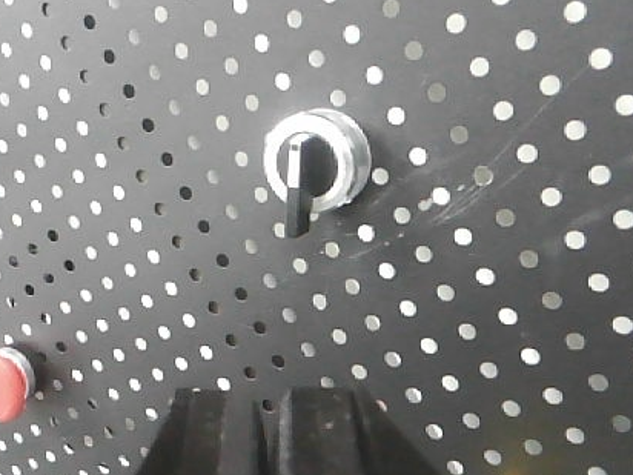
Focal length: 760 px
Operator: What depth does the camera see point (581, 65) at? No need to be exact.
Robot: Depth: 230 millimetres.
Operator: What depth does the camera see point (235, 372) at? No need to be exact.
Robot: Depth: 320 millimetres.
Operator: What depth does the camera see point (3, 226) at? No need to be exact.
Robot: Depth: 346 millimetres.
